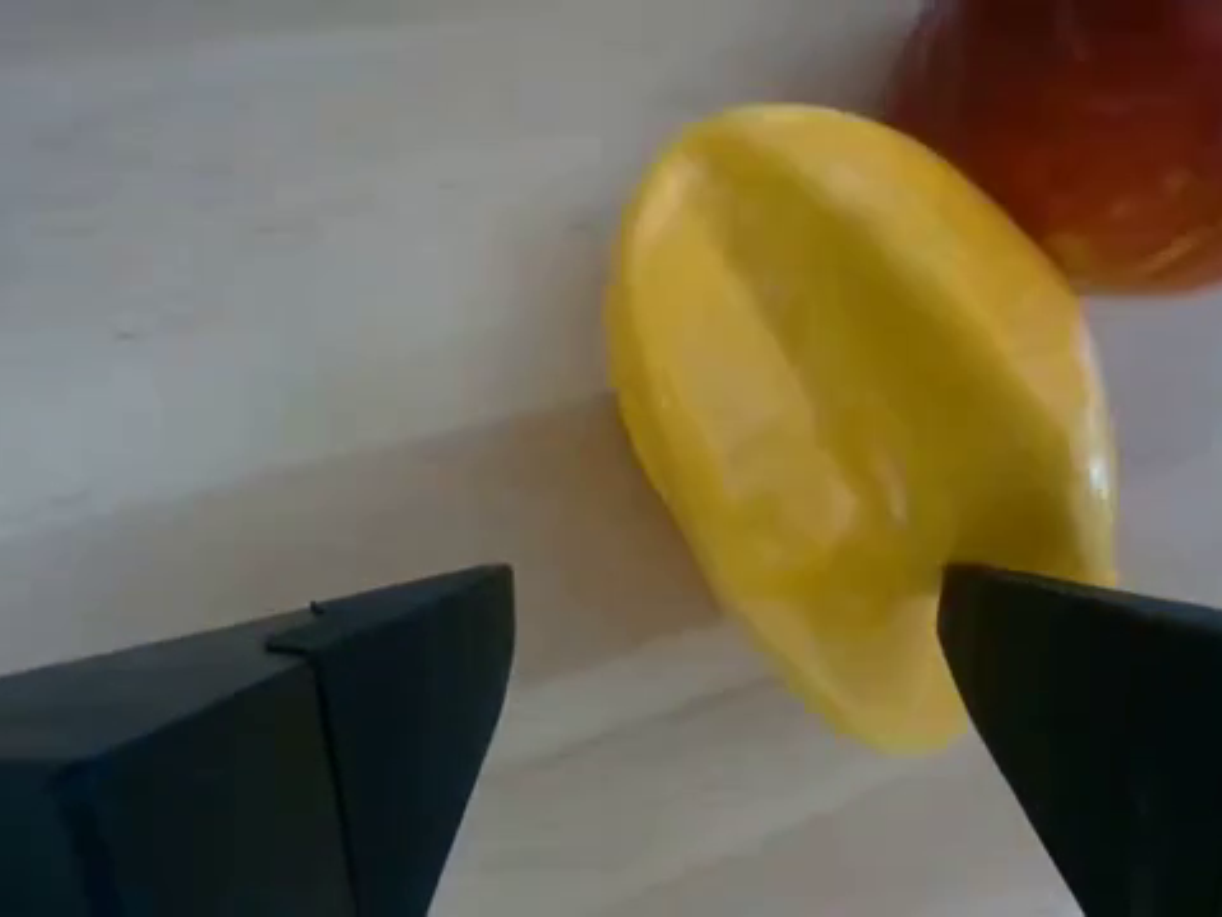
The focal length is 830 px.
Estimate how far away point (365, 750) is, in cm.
7.0
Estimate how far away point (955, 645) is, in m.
0.104
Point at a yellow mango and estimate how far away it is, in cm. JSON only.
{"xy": [854, 355], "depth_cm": 11.0}
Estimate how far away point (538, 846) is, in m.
0.149
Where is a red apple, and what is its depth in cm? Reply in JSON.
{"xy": [1192, 136], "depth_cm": 10.4}
